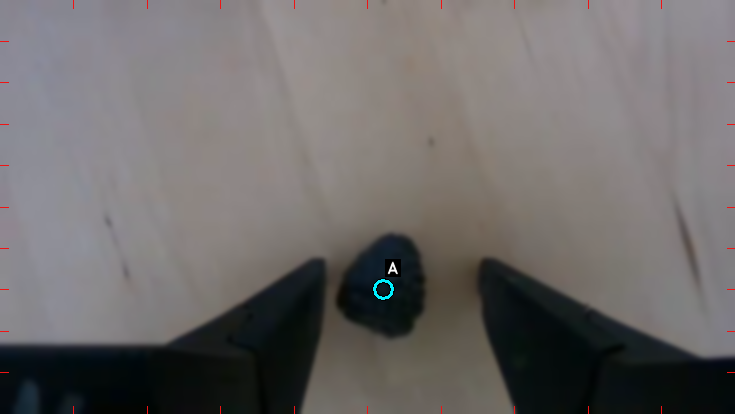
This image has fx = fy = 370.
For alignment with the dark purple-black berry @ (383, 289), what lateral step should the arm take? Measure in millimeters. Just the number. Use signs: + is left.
7
